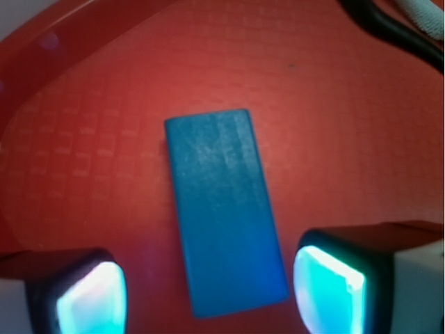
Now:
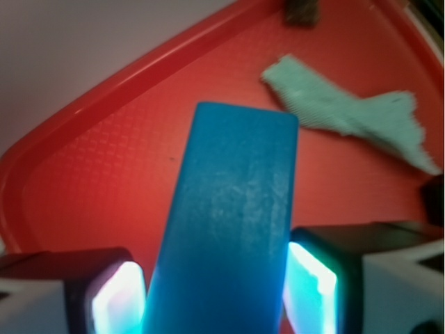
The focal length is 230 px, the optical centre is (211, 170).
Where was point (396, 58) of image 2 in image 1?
out of view
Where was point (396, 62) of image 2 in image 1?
out of view
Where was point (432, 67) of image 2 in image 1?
out of view
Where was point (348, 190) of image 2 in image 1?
out of view
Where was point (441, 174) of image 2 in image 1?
out of view
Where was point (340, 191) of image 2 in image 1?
out of view
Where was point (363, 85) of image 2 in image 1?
out of view
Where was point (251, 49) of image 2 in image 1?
out of view
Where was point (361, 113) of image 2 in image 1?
out of view
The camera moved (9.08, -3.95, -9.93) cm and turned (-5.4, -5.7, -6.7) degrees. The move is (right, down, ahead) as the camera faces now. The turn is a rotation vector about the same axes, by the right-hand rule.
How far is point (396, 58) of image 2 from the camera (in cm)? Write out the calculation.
Same point in image 1: out of view, so can't triangulate
Estimated depth ≈ 20.0 cm
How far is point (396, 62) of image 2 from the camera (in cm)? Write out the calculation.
Same point in image 1: out of view, so can't triangulate
Estimated depth ≈ 20.0 cm
